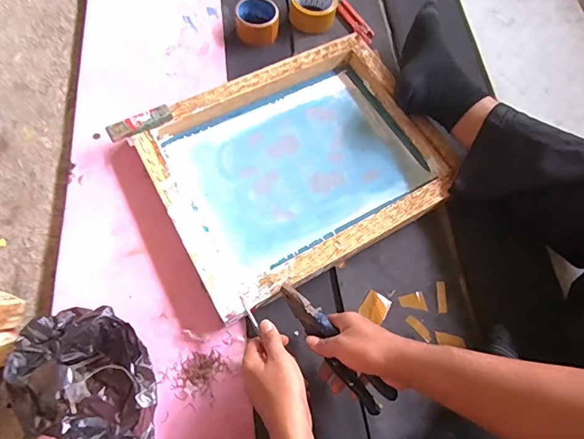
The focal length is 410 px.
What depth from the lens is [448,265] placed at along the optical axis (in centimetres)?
64.2

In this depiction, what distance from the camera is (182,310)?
0.597 metres

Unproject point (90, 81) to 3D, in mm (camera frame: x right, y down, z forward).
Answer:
(-361, -247, 735)

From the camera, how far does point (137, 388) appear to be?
532mm

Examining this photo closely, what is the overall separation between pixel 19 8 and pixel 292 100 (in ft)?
1.934

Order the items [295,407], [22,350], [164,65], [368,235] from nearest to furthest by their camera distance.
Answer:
[295,407], [22,350], [368,235], [164,65]

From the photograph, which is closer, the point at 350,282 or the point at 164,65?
the point at 350,282

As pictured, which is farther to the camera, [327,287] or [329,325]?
[327,287]

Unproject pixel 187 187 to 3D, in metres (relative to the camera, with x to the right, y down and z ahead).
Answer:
(-0.168, -0.052, 0.658)

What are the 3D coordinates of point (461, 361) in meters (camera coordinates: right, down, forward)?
(0.169, 0.141, 0.407)

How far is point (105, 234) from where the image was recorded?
2.076 ft

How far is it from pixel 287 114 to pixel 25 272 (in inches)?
19.53

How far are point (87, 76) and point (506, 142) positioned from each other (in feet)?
2.337

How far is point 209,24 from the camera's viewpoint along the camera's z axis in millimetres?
820

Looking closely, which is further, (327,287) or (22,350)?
(327,287)

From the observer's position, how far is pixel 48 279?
608 millimetres

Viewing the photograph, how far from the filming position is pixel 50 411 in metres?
0.431

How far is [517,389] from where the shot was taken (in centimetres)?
36.8

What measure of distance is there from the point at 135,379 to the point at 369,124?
557 millimetres

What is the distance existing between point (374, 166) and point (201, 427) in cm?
48.0

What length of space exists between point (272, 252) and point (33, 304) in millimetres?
358

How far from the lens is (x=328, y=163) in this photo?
0.709m

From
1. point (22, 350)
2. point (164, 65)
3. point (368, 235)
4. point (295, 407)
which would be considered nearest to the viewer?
point (295, 407)
